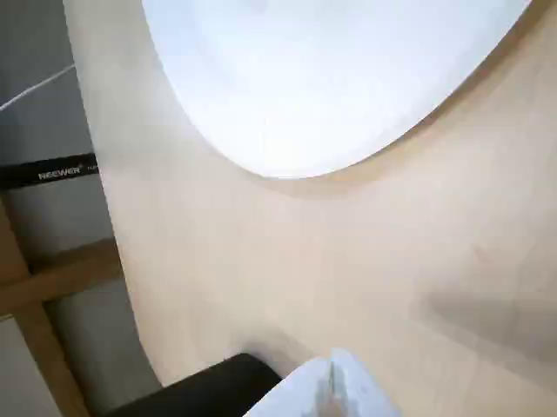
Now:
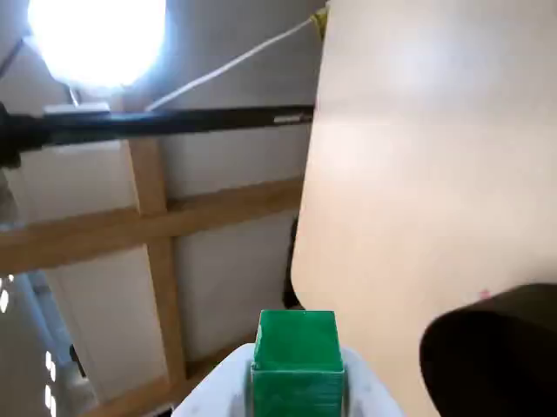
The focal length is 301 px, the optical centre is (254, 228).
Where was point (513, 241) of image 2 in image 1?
[221, 308]
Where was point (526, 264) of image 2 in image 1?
[234, 330]
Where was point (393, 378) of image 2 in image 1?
out of view
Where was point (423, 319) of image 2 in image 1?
hidden
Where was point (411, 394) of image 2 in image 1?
out of view
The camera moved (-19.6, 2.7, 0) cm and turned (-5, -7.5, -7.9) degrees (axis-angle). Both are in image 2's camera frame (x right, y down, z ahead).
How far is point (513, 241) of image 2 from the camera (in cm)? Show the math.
Same point in image 1: (221, 308)
Lens distortion: small
Without the rotation = (221, 308) rotated by (5, 7.5, 7.9) degrees = (252, 278)
Parallax in x = 252 − 513 = -261 px
Pixels from centre = 252 − 254 = -2 px
Depth = (focal length × move right − pixels from centre × move ahead) ÷ parallax = (301 × (-19.6) − (-2) × 0) ÷ (-261) = (-5899.6 − 0) ÷ (-261) = -5899.6 ÷ (-261) = 22.6 cm
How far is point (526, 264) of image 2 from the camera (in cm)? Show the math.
Same point in image 1: (234, 330)
Lens distortion: small
Without the rotation = (234, 330) rotated by (5, 7.5, 7.9) degrees = (262, 300)
Parallax in x = 262 − 526 = -264 px
Pixels from centre = 262 − 254 = 8 px
Depth = (focal length × move right − pixels from centre × move ahead) ÷ parallax = (301 × (-19.6) − 8 × 0) ÷ (-264) = (-5899.6 − 0) ÷ (-264) = -5899.6 ÷ (-264) = 22.3 cm
